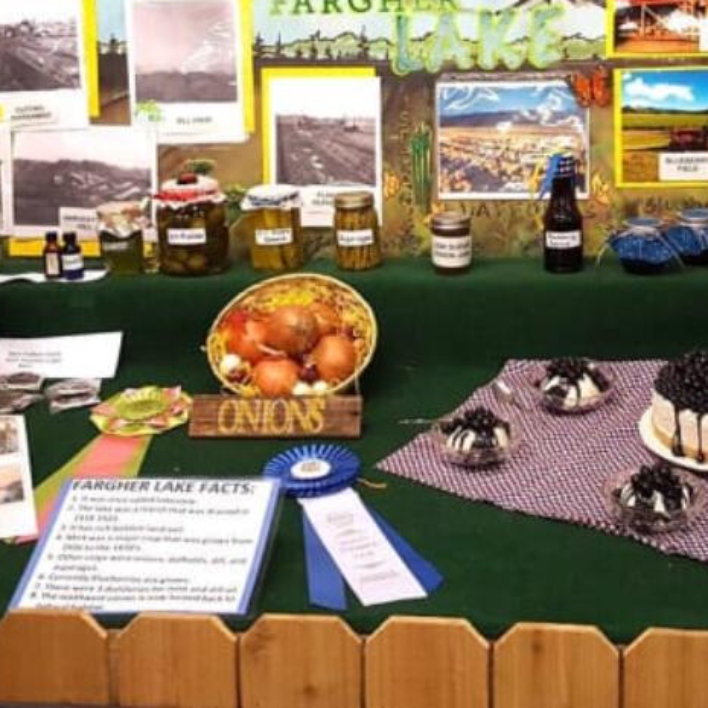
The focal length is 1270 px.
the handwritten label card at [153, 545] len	1ft
